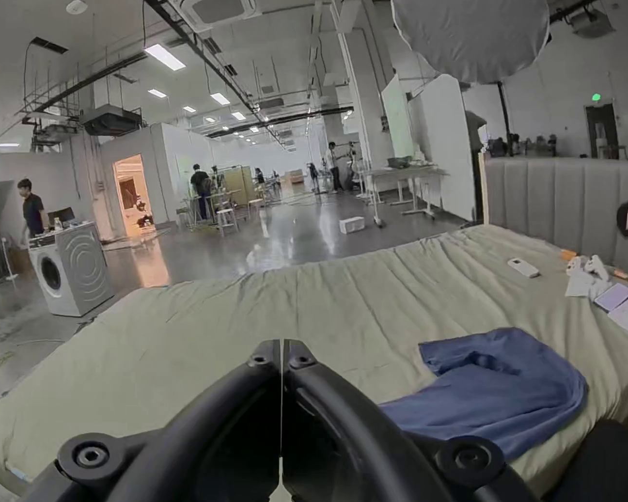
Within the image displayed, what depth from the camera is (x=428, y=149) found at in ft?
12.14

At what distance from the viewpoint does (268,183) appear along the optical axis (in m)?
7.03

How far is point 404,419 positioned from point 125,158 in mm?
8042

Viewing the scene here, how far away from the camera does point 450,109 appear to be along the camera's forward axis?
2715 millimetres

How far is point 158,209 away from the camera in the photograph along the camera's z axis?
637.5 centimetres

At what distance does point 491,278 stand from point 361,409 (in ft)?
3.12

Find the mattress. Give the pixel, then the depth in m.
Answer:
[217,333], 0.797 m

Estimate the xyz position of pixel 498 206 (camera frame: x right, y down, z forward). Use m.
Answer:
(0.957, -0.200, 1.218)

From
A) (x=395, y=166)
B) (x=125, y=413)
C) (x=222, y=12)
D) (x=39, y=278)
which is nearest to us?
(x=125, y=413)

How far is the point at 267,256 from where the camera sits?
3279mm

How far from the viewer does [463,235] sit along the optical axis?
127.7cm

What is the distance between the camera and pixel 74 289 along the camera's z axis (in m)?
1.86

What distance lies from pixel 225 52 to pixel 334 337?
8009 millimetres

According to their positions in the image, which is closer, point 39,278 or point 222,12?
point 39,278

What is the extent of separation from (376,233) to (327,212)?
1.92 m

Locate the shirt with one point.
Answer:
(506, 396)

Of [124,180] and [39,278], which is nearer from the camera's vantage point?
[39,278]

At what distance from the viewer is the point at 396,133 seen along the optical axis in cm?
430.6

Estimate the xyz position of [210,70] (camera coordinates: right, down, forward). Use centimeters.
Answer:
(-265.6, -475.8, 584.8)
